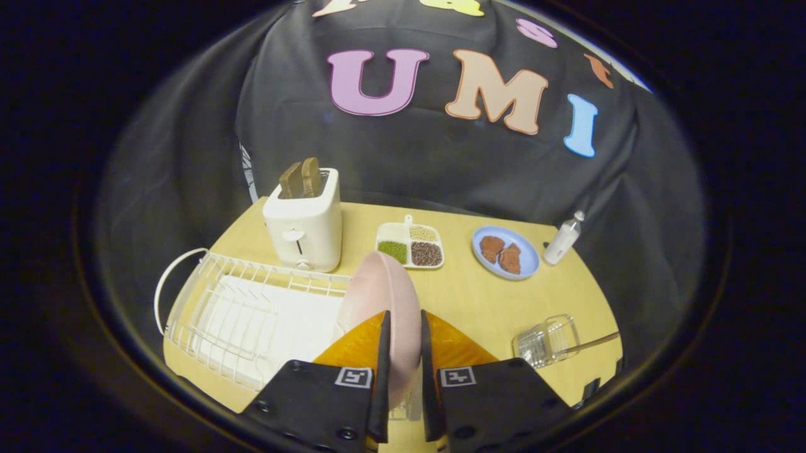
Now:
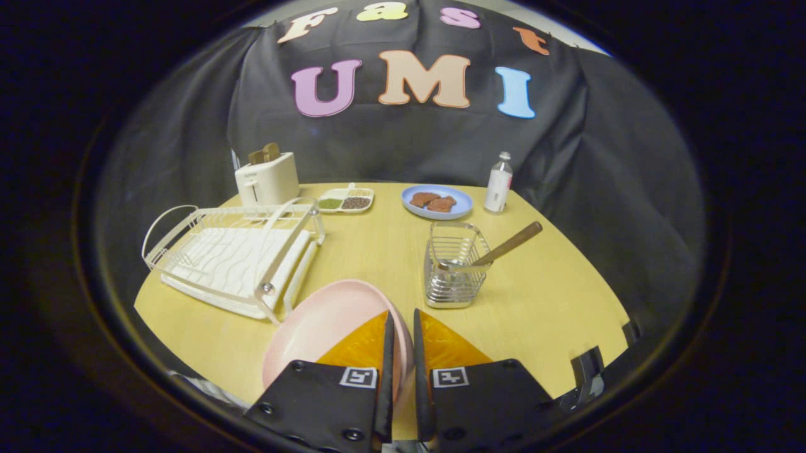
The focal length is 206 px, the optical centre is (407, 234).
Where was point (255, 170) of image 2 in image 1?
[298, 214]
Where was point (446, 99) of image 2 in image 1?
[517, 122]
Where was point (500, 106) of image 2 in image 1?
[566, 139]
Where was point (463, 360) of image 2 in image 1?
on the gripper
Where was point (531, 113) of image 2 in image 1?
[592, 152]
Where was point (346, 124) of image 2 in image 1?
[394, 129]
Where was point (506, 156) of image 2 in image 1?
[580, 216]
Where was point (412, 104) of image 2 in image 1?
[479, 120]
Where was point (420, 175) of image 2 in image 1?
[471, 202]
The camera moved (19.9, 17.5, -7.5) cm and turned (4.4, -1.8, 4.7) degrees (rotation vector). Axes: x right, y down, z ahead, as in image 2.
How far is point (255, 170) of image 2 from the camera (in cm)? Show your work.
Match in image 1: (298, 214)
Lens distortion: too large to triangulate
Depth by eye ≈ 36.6 cm
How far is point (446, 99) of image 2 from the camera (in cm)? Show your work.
Match in image 1: (517, 122)
Lens distortion: too large to triangulate
Depth by eye ≈ 61.5 cm
